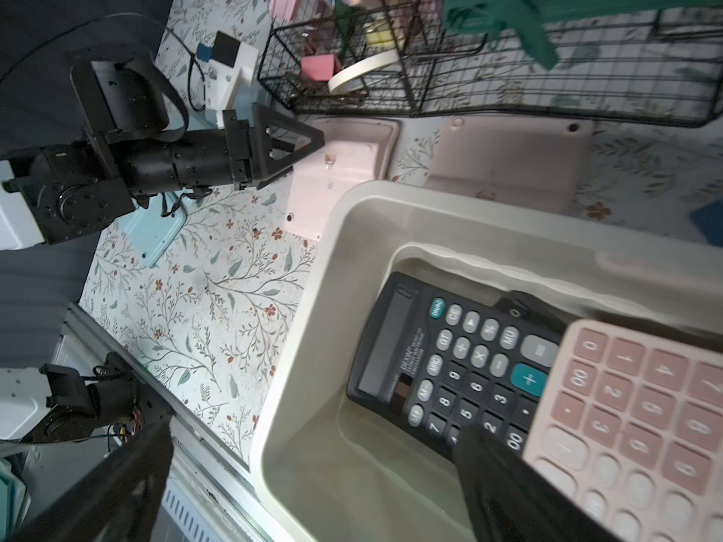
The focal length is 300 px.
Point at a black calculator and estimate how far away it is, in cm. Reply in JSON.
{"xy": [454, 360], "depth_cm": 25.2}
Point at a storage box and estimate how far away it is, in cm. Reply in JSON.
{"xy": [349, 480], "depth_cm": 23.8}
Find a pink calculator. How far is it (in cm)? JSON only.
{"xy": [647, 432], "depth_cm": 17.2}
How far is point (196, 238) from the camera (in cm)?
49.5
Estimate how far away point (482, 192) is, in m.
0.272
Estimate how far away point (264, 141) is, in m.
0.295
